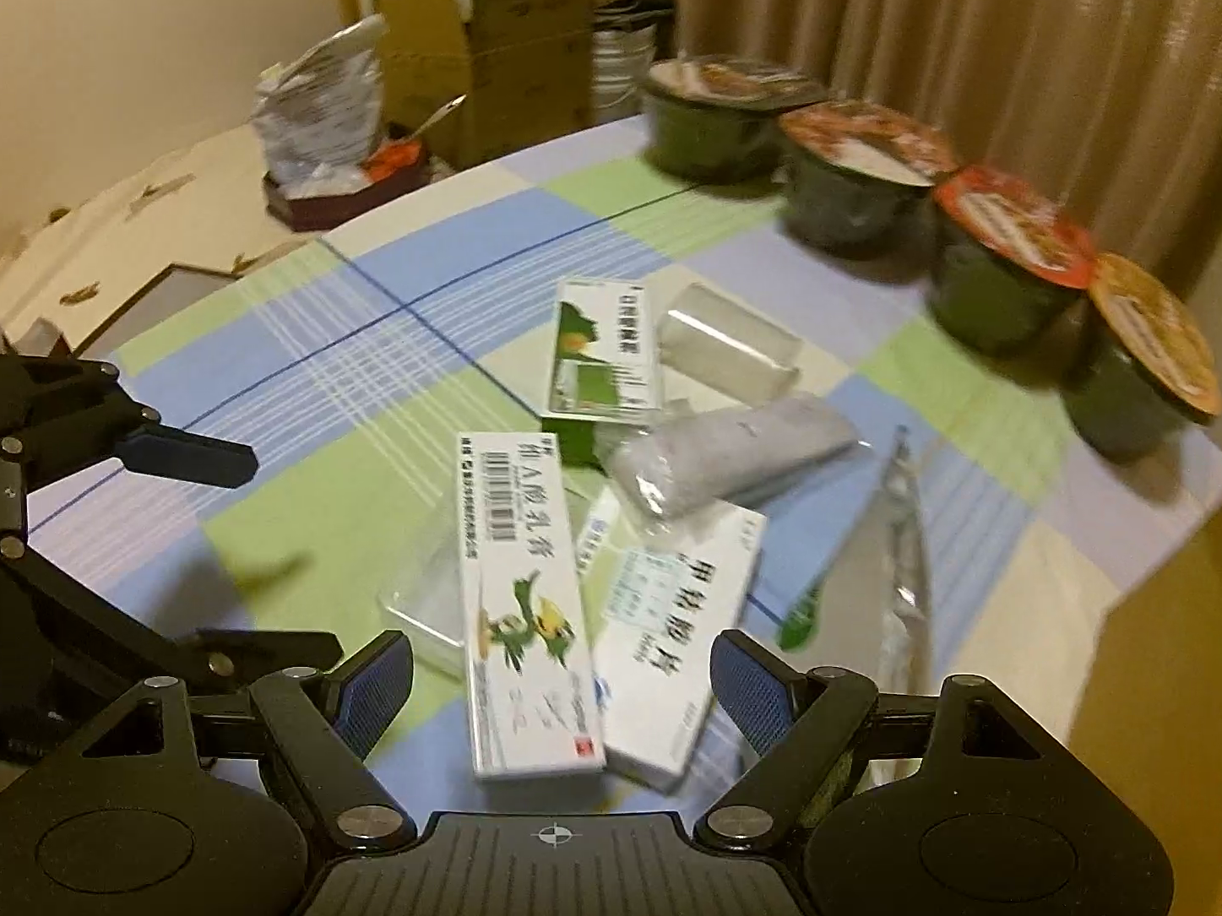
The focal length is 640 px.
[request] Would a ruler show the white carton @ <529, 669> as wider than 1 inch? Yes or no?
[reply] yes
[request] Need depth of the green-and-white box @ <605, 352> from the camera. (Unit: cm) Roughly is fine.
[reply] 31 centimeters
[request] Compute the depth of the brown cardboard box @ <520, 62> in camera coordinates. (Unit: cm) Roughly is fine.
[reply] 101 centimeters
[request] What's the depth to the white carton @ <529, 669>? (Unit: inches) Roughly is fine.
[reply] 7 inches
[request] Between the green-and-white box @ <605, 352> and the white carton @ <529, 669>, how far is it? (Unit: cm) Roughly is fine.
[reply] 18 centimeters
